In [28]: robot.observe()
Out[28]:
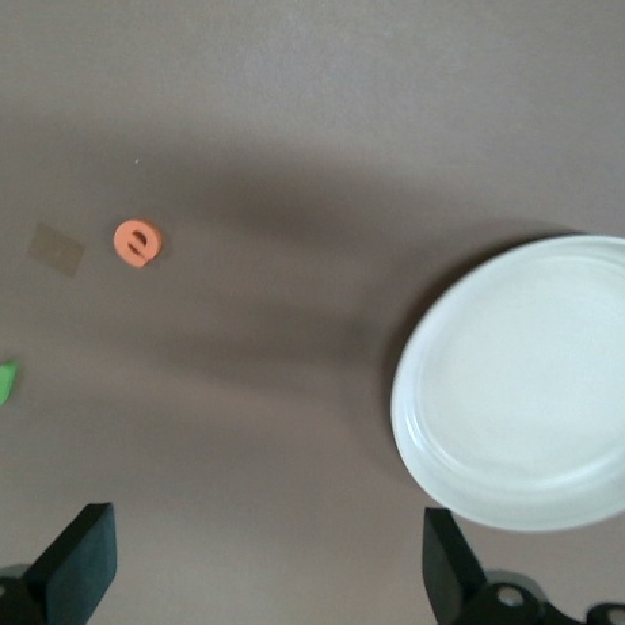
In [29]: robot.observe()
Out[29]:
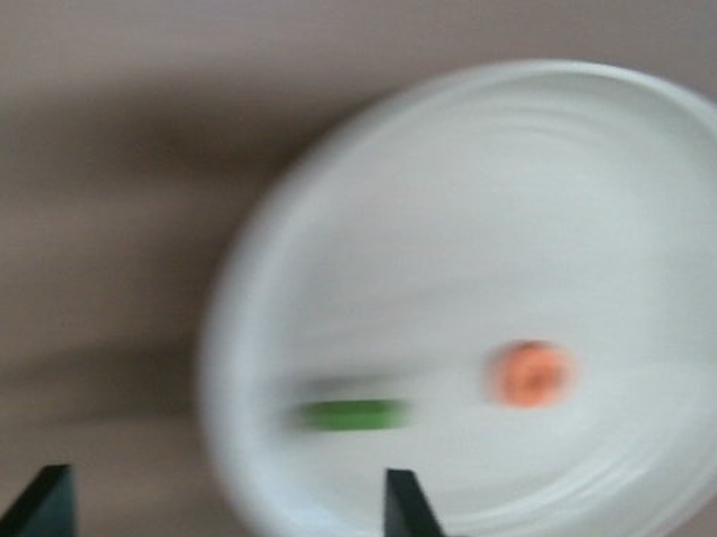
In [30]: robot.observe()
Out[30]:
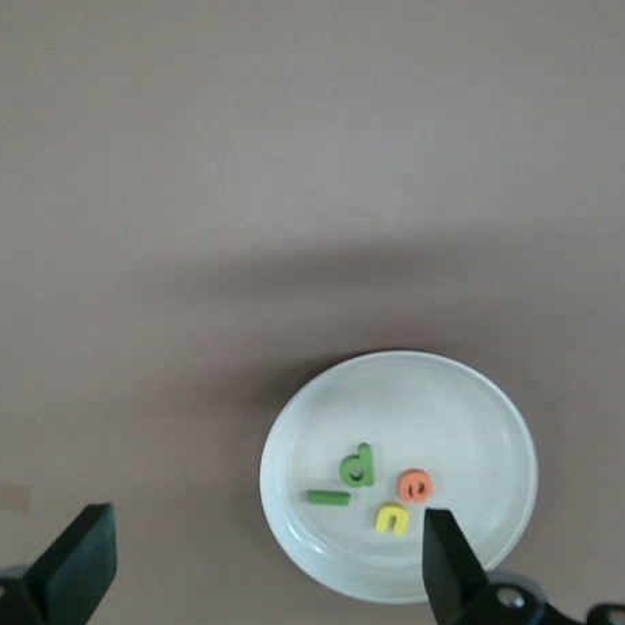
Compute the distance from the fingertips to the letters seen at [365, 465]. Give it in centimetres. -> Around 24.0 centimetres
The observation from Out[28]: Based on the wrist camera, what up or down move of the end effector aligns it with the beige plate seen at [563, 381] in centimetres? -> Up 0.6 centimetres
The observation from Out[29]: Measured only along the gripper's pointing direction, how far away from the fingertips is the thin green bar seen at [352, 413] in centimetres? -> Around 5.2 centimetres
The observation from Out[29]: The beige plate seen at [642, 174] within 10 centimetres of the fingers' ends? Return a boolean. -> False
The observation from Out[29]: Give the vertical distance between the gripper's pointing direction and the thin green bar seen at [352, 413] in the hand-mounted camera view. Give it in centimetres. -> Up 0.2 centimetres
